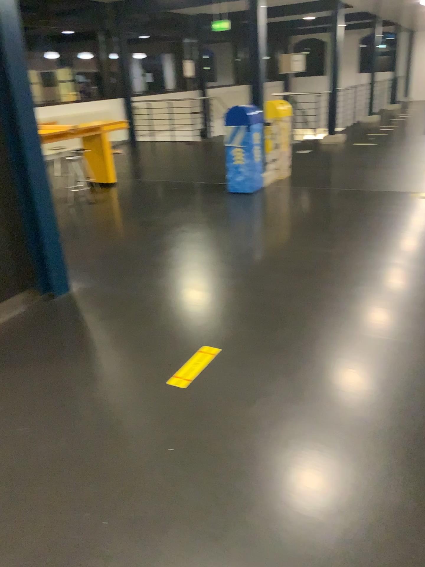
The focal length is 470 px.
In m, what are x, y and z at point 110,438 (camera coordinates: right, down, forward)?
(-0.44, 0.70, 2.04)

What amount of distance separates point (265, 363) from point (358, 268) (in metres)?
1.49

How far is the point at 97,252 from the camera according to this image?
4.32 m

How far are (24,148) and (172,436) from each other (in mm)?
2179

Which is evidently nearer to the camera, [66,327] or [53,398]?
[53,398]

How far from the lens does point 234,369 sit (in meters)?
2.47

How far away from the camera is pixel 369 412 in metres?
2.11

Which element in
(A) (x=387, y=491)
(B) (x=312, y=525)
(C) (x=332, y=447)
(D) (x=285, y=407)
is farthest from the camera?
(D) (x=285, y=407)

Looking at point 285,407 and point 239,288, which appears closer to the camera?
point 285,407

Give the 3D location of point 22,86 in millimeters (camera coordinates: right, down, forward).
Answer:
(-1220, -1229, 3035)

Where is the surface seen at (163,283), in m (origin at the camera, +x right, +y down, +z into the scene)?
(-0.36, 0.05, 3.58)

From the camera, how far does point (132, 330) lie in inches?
116

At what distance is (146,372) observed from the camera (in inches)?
98.4

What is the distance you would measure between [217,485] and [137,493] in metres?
0.30

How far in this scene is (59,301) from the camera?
338 centimetres

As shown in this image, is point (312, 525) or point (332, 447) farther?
point (332, 447)

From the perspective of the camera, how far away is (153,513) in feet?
5.49

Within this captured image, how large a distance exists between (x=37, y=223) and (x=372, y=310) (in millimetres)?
2320

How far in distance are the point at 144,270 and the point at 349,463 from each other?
2.43 metres

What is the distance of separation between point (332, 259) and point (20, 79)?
2.60m

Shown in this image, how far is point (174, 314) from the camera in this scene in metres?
3.09

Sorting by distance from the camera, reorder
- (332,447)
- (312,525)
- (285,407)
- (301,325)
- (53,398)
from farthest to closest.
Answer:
(301,325)
(53,398)
(285,407)
(332,447)
(312,525)

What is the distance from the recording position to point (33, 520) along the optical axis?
1.68 metres
